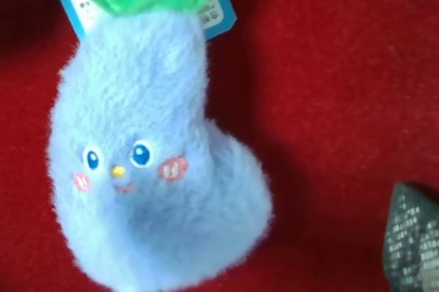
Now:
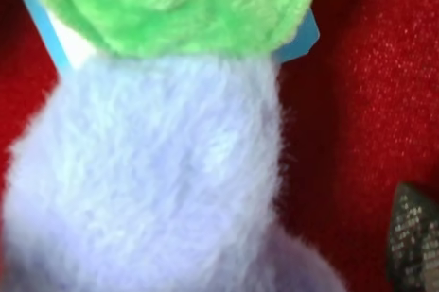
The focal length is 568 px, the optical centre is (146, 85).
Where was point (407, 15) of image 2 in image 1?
[286, 5]
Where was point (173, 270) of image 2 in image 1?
[149, 116]
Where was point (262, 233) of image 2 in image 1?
[196, 103]
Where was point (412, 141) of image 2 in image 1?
[298, 82]
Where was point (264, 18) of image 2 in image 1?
out of view
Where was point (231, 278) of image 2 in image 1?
[180, 123]
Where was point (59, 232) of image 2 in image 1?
[89, 105]
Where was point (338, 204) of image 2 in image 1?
[258, 126]
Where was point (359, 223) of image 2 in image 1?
[272, 138]
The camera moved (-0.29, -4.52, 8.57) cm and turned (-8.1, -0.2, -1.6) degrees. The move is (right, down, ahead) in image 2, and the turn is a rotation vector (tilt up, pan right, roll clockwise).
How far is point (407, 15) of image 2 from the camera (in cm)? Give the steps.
Same point in image 1: (286, 5)
Lens distortion: small
Without the rotation = (286, 5) rotated by (8.1, 0.2, 1.6) degrees = (296, -75)
Disparity in x = 296 - 407 = -111 px
Pixels from centre = 296 - 146 = 150 px
Depth = (focal length * move right - pixels from centre * move ahead) / disparity = (568 * (-0.29) - 150 * 8.57) / (-111) = (-164.72 - 1285.5) / (-111) = -1450.22 / (-111) = 13.1 cm
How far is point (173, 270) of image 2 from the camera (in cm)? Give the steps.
Same point in image 1: (149, 116)
Lens distortion: small
Without the rotation = (149, 116) rotated by (8.1, 0.2, 1.6) degrees = (151, 36)
Disparity in y = 36 - 270 = -234 px
Pixels from centre = 36 - 85 = -49 px
Depth = (focal length * move down - pixels from centre * move ahead) / disparity = (568 * (-4.52) - (-49) * 8.57) / (-234) = (-2567.36 - (-419.93)) / (-234) = -2147.43 / (-234) = 9.2 cm
